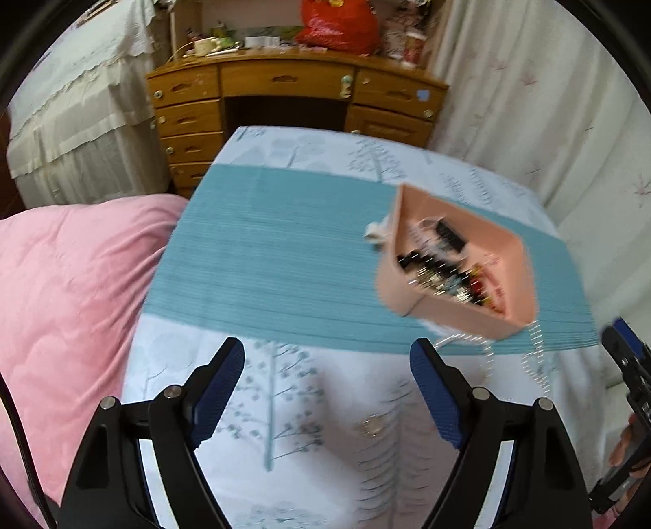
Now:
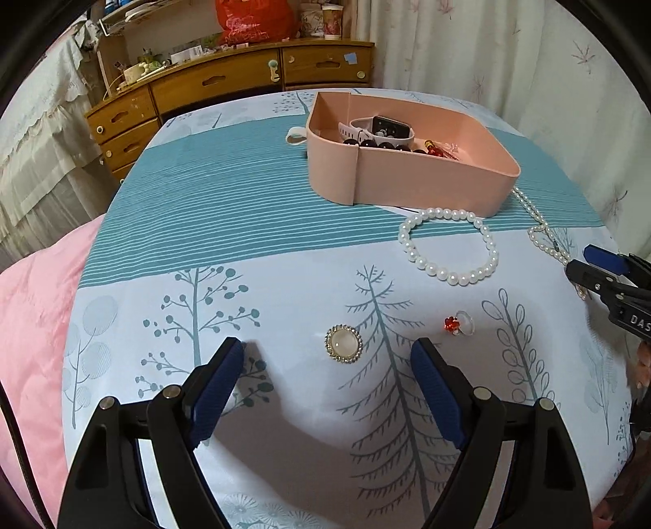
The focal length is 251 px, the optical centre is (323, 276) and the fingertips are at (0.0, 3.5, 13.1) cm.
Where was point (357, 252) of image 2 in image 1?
[397, 361]
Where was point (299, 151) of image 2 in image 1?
[369, 243]
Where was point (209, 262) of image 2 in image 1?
[285, 339]
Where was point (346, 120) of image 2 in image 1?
[416, 216]
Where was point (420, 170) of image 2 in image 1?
[462, 311]
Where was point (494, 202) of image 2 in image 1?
[507, 335]
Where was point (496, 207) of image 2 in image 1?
[508, 335]
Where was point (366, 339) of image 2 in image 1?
[387, 423]
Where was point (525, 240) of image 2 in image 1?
[518, 364]
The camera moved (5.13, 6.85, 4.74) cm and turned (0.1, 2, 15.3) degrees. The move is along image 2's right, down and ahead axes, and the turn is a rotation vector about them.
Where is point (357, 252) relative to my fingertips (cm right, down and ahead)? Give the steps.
In image 1: (397, 361)
Lens distortion: too large to triangulate
Depth ≈ 15.3 cm
Right of the camera = (x - centre x) · depth / focal length = (357 - 323) · 15.3 / 251 = 2.1 cm
Down from the camera = (y - centre y) · depth / focal length = (252 - 276) · 15.3 / 251 = -1.5 cm
From the fingertips = (right, down, depth) - fingertips = (2.1, -1.5, 15.3) - (0.0, 3.5, 13.1) = (2.1, -5.0, 2.2) cm
Is that point where the fingertips would close? no
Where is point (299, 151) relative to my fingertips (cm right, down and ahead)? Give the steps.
In image 1: (369, 243)
Lens distortion: too large to triangulate
Depth ≈ 22.0 cm
Right of the camera ≈ -2.4 cm
Down from the camera ≈ -12.0 cm
From the fingertips = (right, down, depth) - fingertips = (-2.4, -12.0, 22.0) - (0.0, 3.5, 13.1) = (-2.4, -15.5, 8.9) cm
Is that point where the fingertips would close? no
